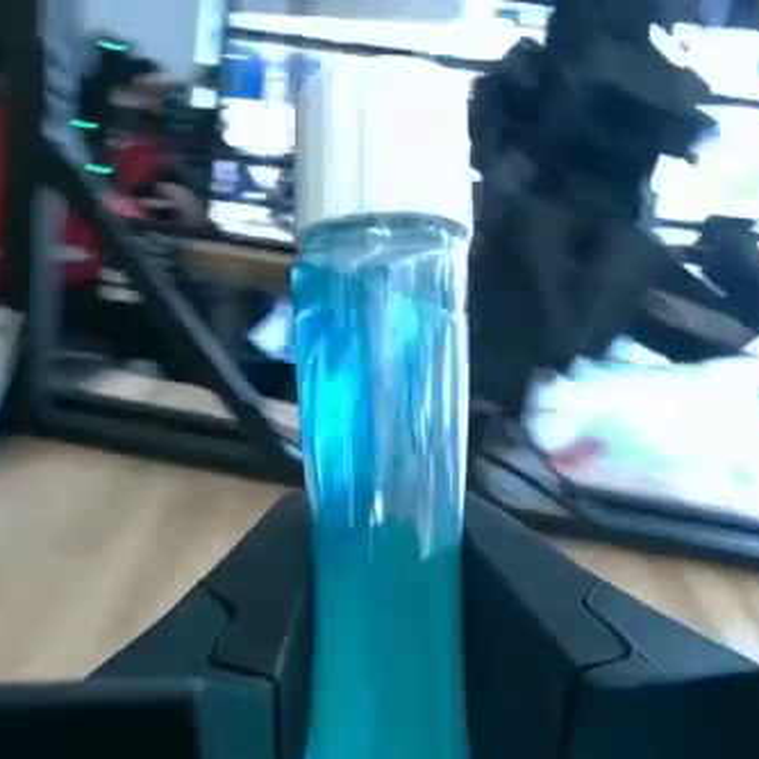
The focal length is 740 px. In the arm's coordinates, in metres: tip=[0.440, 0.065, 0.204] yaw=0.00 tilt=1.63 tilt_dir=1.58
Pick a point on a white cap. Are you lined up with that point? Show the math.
White cap: pixel (385, 148)
Where the gripper would land if lowered vertically: (388, 530)
Error right in the image ≈ -0.009 m
Error up in the image ≈ -0.007 m, after correcting for the viewing angle (in raw pixels, the point is above the landing spot)
Image right, in the arm's axes = (cos(yaw), sin(yaw)) = (cos(0.00), sin(0.00)) = (1.000, 0.000)
Image up, in the arm's axes = (-sin(yaw), cos(yaw)) = (0.000, 1.000)
Move = error right × image right + error up × image up = -0.009 × (1.000, 0.000) + (-0.007) × (0.000, 1.000) = (-0.009, -0.007) m
New position = tip + move = (0.440, 0.065) + (-0.009, -0.007) = (0.431, 0.058) m
Distance to move = √((-0.009)² + (-0.007)²) = 0.011 m
Lined up (within 0.02 m)? 0.011 < 0.02, so yes
